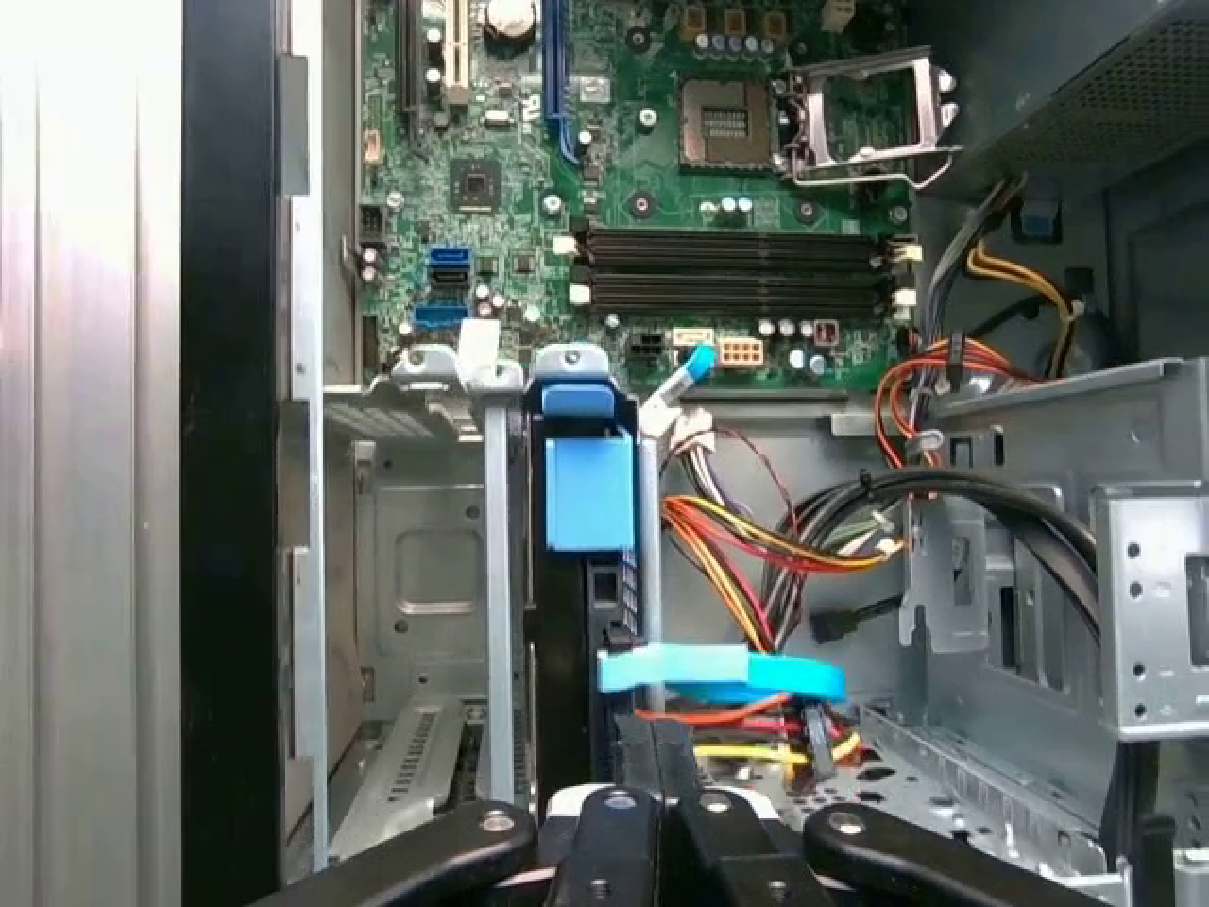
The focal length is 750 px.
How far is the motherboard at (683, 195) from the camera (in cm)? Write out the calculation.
Actual size ≈ 24.1 cm
Edge pixels: (361, 195), (909, 195)
Size in the image = 909 − 361 = 548 px
Depth = focal length × actual size / size in the image = 750 × 24.1 / 548 = 33.0 cm
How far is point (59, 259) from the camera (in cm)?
31.3
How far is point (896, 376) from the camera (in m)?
0.318
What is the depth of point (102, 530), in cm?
31.1
